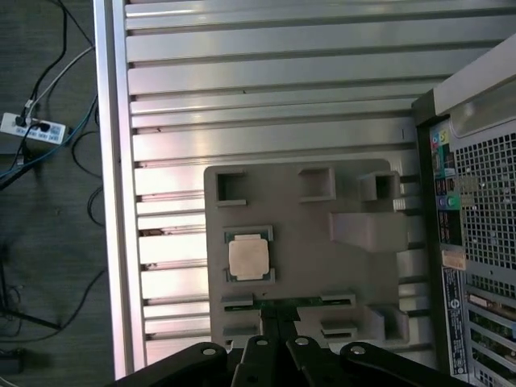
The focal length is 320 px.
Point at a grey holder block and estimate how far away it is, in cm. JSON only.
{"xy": [376, 231], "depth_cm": 22.9}
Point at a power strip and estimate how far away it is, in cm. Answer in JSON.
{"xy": [54, 136], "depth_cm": 116.3}
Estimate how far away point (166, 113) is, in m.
0.375
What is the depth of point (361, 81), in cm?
38.2
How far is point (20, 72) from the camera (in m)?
1.190
